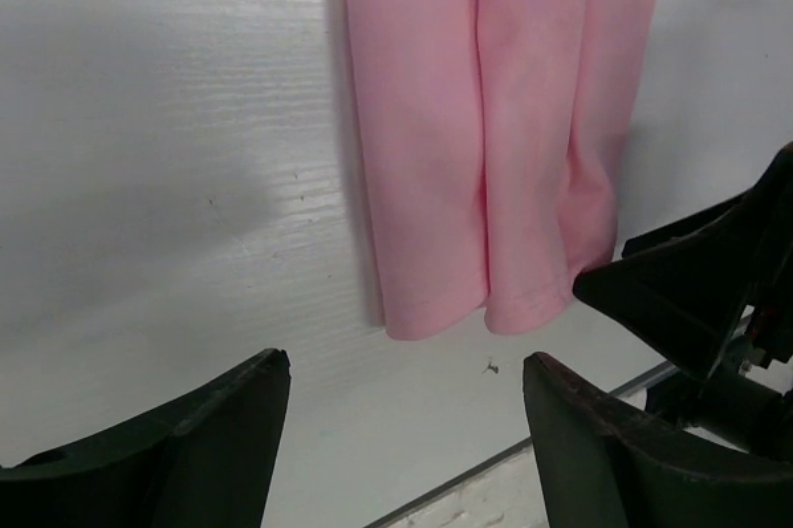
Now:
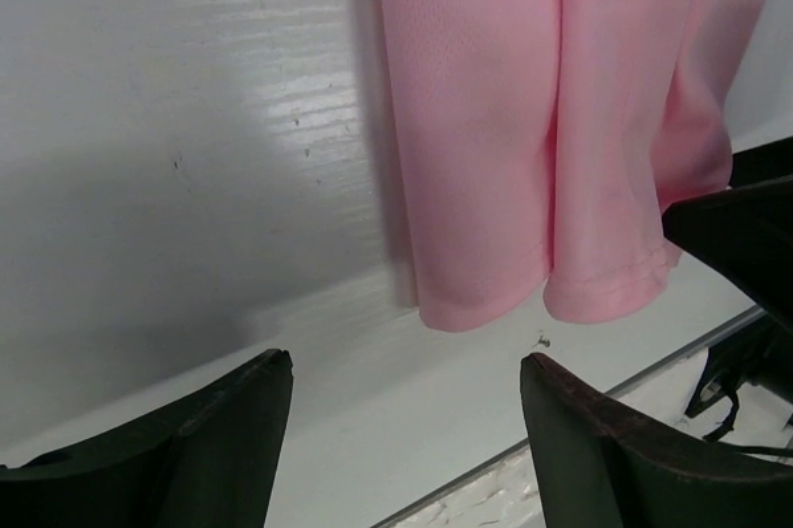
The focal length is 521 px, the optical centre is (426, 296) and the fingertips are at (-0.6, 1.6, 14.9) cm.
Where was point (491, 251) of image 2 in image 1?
[439, 273]
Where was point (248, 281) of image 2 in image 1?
[252, 296]
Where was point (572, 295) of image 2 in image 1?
[505, 310]
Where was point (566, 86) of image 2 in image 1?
[490, 156]
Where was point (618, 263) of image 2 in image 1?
[536, 284]
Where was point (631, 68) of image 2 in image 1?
[537, 145]
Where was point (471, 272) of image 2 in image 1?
[424, 288]
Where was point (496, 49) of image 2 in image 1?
[437, 130]
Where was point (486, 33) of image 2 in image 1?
[429, 119]
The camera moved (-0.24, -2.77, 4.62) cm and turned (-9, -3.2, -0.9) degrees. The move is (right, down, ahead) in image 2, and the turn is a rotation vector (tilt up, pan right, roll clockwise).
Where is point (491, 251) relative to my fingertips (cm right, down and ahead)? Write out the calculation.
Match in image 1: (439, 273)
Lens distortion: small
With the camera's turn undone = (439, 273) rotated by (9, 3.2, 0.9) degrees = (470, 190)
Disparity in y = 190 - 251 = -61 px
Pixels from centre = 190 - 296 = -106 px
Depth = (focal length * move down - pixels from centre * move ahead) / disparity = (521 * (-2.77) - (-106) * 4.62) / (-61) = (-1443.17 - (-489.72)) / (-61) = -953.45 / (-61) = 15.6 cm
Right of the camera = (x - centre x) * depth / focal length = (491 - 426) * 15.6 / 521 = 1.9 cm
Down from the camera = (y - centre y) * depth / focal length = (251 - 296) * 15.6 / 521 = -1.3 cm
From the fingertips = (right, down, depth) - fingertips = (1.9, -1.3, 15.6) - (-0.6, 1.6, 14.9) = (2.5, -2.9, 0.7) cm
Is that point where the fingertips would close? no
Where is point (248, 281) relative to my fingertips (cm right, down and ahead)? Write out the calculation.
Match in image 1: (252, 296)
Lens distortion: small
With the camera's turn undone = (252, 296) rotated by (9, 3.2, 0.9) degrees = (283, 212)
Disparity in y = 212 - 281 = -69 px
Pixels from centre = 212 - 296 = -84 px
Depth = (focal length * move down - pixels from centre * move ahead) / disparity = (521 * (-2.77) - (-84) * 4.62) / (-69) = (-1443.17 - (-388.08)) / (-69) = -1055.09 / (-69) = 15.3 cm
Right of the camera = (x - centre x) * depth / focal length = (248 - 426) * 15.3 / 521 = -5.2 cm
Down from the camera = (y - centre y) * depth / focal length = (281 - 296) * 15.3 / 521 = -0.4 cm
From the fingertips = (right, down, depth) - fingertips = (-5.2, -0.4, 15.3) - (-0.6, 1.6, 14.9) = (-4.6, -2.0, 0.4) cm
Is that point where the fingertips would close? no
